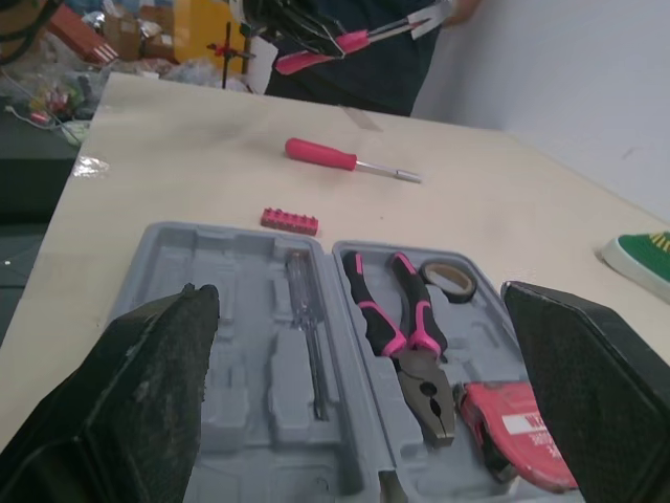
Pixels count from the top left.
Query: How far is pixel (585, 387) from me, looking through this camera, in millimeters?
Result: That's 69 mm.
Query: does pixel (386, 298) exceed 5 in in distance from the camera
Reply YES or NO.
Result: YES.
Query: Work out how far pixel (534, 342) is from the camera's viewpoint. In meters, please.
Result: I'd say 0.087 m.
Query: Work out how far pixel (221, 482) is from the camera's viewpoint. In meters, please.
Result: Looks like 0.154 m.
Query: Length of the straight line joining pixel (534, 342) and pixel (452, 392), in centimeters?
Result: Around 14.9 cm, point to point.
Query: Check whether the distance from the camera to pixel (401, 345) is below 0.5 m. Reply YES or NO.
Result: YES.
